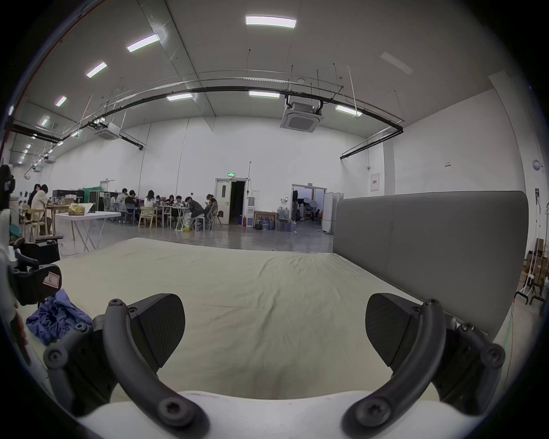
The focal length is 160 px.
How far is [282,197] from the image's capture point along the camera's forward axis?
7564 mm

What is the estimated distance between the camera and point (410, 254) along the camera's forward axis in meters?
0.607

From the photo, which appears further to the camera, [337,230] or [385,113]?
[385,113]

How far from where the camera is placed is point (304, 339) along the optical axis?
381 mm

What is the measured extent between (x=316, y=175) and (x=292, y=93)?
490.4 centimetres

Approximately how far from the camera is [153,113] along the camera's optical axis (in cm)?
555.1

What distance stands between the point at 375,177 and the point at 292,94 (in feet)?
21.445

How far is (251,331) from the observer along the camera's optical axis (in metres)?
0.406

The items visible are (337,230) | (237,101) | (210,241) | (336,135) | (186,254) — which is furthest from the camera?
(336,135)

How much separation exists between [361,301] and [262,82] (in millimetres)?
6475

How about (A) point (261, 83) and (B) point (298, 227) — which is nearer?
(A) point (261, 83)

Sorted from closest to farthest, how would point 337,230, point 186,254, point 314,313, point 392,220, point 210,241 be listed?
point 314,313
point 392,220
point 186,254
point 337,230
point 210,241

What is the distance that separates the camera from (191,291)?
1.917 feet

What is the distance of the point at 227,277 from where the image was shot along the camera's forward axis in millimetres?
776

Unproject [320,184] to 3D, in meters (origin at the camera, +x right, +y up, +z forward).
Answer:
(2.298, 1.753, 7.735)

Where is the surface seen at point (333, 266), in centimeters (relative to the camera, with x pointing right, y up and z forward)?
(41.7, -32.7, 106.8)

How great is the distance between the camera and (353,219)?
1171 mm

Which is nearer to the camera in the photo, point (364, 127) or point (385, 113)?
point (385, 113)

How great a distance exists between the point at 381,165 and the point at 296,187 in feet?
15.372

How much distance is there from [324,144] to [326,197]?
287.7 cm

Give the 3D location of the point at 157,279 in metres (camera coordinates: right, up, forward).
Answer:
(-0.554, -0.284, 0.612)

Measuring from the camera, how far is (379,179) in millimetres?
7012

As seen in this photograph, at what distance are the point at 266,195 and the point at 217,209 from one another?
8.019 ft
